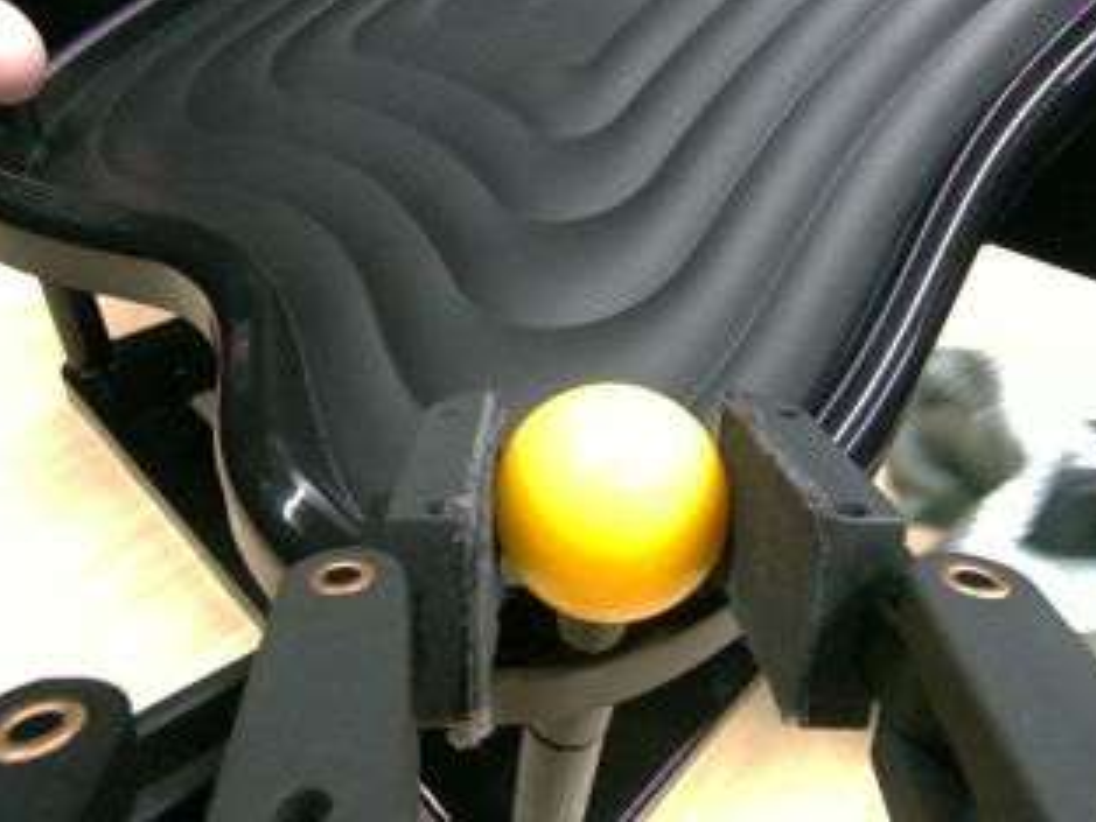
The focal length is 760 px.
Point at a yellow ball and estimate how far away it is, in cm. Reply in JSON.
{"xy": [611, 480], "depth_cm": 8.8}
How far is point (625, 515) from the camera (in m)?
0.087
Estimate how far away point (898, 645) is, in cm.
7.0
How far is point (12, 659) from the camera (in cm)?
21.5
